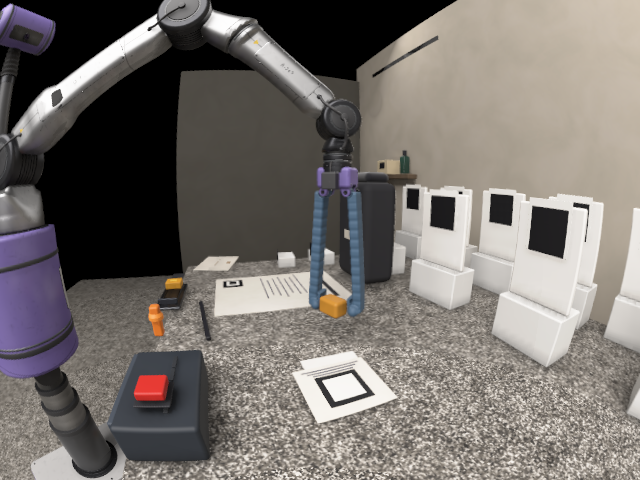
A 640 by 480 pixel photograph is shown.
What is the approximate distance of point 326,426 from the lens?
0.41m

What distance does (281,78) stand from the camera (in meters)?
0.51

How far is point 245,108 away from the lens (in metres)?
2.71

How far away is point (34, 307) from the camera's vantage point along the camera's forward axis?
0.41 meters

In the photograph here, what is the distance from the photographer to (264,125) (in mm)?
2814

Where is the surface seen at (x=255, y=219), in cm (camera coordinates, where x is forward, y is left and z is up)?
(297.3, 68.6, 21.8)

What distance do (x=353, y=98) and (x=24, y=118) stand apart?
3230mm

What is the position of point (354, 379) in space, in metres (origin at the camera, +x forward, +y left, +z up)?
(0.519, -0.069, -0.278)

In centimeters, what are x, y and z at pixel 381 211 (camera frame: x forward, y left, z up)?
(104.1, -22.9, 10.6)

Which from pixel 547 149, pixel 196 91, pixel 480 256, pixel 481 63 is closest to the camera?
pixel 480 256

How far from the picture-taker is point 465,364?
55.2 cm

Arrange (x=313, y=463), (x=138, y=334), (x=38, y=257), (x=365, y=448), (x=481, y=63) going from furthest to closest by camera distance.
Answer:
1. (x=138, y=334)
2. (x=481, y=63)
3. (x=38, y=257)
4. (x=365, y=448)
5. (x=313, y=463)

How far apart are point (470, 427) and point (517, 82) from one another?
174.3 centimetres

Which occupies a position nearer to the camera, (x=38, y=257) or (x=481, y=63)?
(x=38, y=257)

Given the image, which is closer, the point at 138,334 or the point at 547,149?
the point at 547,149

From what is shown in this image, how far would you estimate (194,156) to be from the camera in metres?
2.64

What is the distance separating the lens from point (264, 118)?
279.9 cm

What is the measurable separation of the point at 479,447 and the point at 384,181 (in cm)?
92.7

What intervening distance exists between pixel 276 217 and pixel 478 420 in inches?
111.21

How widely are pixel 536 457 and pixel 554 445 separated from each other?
0.05 metres

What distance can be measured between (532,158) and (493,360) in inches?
49.51

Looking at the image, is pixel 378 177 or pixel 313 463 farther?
pixel 378 177

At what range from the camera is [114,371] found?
4.525ft
